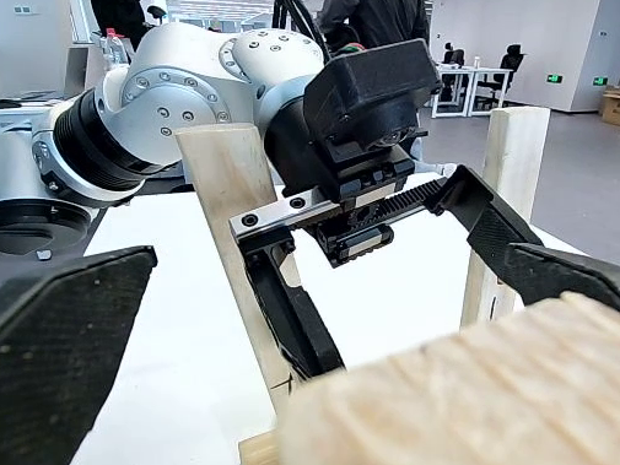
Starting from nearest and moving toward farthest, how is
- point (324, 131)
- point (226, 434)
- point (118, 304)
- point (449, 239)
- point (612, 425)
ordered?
point (612, 425), point (118, 304), point (324, 131), point (226, 434), point (449, 239)

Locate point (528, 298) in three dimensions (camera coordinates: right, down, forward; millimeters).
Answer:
(49, 15, 82)

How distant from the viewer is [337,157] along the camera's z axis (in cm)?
13.7

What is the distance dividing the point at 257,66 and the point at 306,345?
13.8 centimetres

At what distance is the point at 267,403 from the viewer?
1.045ft

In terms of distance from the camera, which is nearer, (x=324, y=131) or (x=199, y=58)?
(x=324, y=131)

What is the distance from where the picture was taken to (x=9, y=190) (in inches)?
8.90

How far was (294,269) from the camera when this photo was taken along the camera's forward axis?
163 millimetres

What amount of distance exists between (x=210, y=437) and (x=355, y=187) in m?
0.250

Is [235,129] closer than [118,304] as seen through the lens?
No

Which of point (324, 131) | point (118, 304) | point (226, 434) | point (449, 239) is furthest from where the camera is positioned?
point (449, 239)

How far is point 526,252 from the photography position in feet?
0.285

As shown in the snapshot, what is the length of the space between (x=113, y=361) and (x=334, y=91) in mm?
92

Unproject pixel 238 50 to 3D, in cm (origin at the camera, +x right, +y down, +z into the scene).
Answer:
(-3.7, -9.4, 19.6)

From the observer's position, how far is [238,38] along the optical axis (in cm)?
20.1

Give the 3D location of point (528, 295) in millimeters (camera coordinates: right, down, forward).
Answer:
(49, 14, 83)

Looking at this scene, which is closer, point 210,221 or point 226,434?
point 210,221

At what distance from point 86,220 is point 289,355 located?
0.655 feet

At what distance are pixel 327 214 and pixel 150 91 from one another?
0.398 feet

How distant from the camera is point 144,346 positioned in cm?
38.0

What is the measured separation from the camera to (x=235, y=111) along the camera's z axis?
0.660ft

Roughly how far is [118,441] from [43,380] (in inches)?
11.31

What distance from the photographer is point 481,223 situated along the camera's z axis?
0.156 metres
